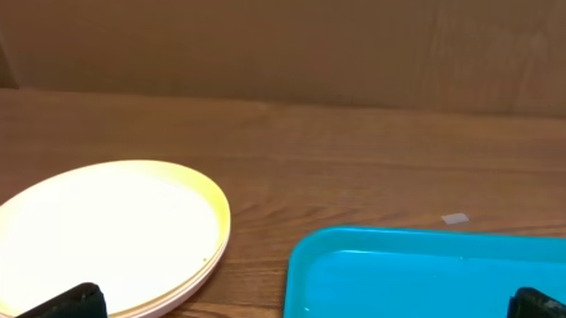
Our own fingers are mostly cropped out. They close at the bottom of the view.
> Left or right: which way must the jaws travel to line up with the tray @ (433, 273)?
right
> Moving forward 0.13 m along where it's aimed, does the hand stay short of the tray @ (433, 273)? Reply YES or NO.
YES
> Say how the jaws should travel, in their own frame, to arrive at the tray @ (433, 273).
right 0.101 m, down 0.154 m, forward 0.185 m
